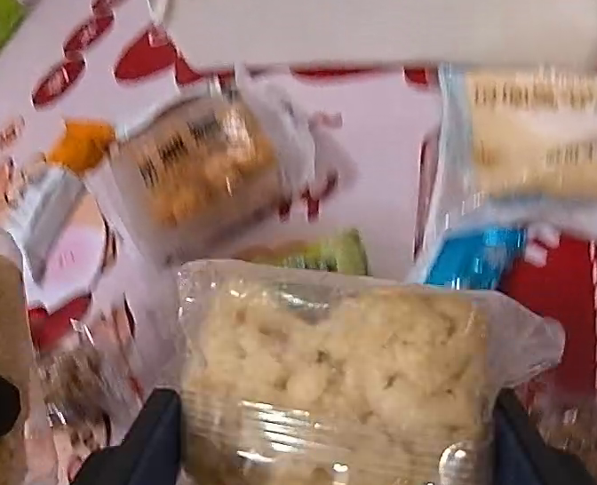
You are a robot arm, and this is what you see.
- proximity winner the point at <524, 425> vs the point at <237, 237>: The point at <524, 425>
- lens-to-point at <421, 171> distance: 29 cm
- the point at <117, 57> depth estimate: 44 cm
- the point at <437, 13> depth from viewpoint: 29 cm
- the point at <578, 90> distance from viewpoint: 27 cm
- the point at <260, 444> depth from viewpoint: 10 cm
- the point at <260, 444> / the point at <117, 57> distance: 42 cm
